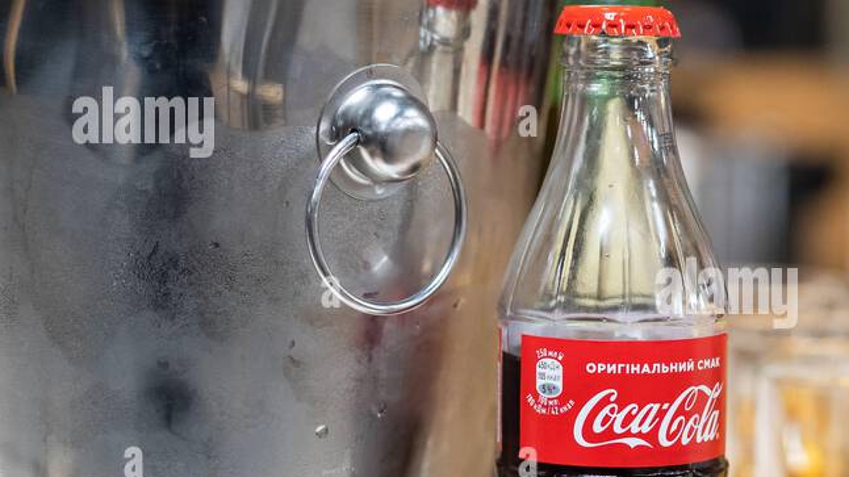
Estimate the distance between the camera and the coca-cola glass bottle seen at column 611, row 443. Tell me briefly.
Somewhere near 75.3 centimeters.

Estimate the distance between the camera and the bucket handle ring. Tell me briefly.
Somewhere near 75.5 centimeters.

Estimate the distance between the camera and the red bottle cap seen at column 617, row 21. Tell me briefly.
Somewhere near 75.0 centimeters.

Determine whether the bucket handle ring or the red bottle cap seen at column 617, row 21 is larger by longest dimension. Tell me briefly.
I'd go with the bucket handle ring.

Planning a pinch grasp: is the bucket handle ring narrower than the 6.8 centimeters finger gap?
yes

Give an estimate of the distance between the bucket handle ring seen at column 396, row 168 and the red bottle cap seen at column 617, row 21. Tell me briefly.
Estimated: 6.6 centimeters.

